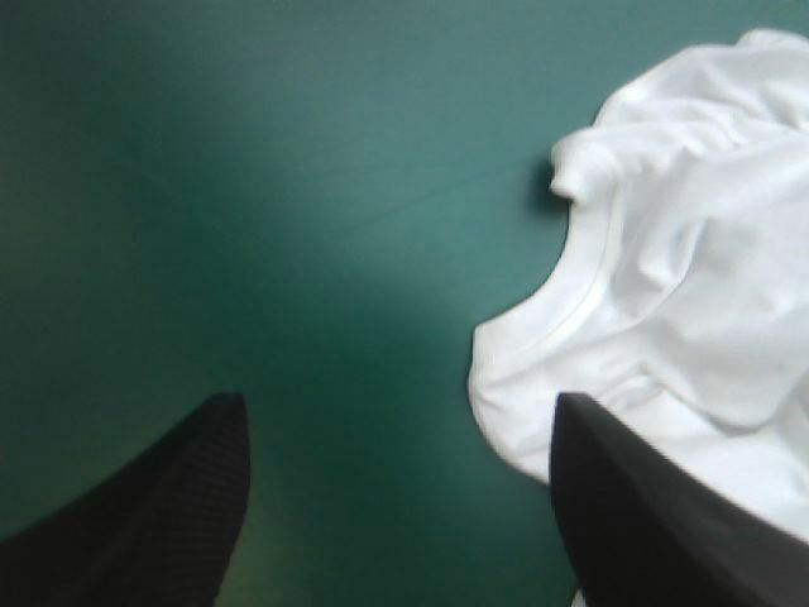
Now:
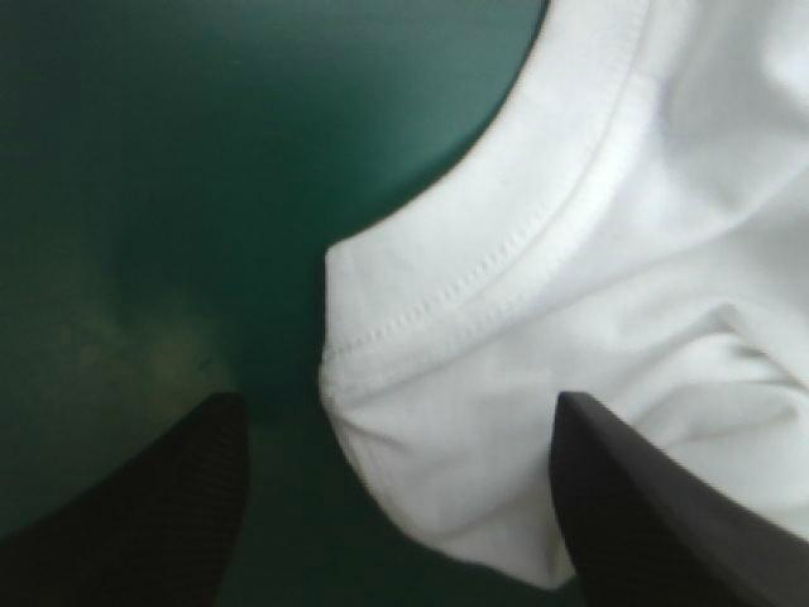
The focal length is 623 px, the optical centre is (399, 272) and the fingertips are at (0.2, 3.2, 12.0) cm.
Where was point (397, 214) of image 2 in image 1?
[504, 313]
